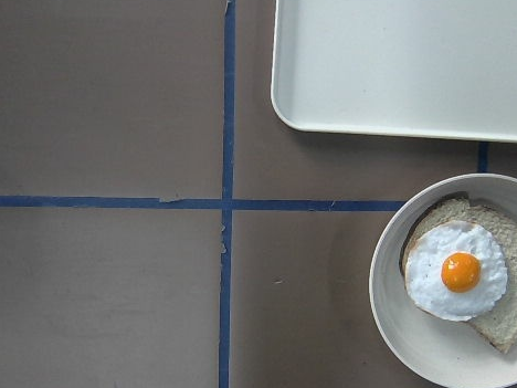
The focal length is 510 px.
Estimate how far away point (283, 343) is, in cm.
49.7
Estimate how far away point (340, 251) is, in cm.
49.0
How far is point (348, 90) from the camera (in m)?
0.48
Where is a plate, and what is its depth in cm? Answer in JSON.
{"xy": [446, 352], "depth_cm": 49.0}
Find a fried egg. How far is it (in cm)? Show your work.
Location: (454, 269)
Edge pixels: (404, 270), (506, 270)
Size in the image = 506 − 404 = 102 px
Real size ≈ 9.1 cm
Depth = focal length × real size / size in the image = 510 × 9.1 / 102 = 45.5 cm
